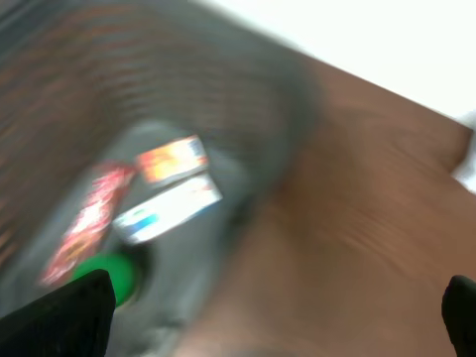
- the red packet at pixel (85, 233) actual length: 7.2 inches
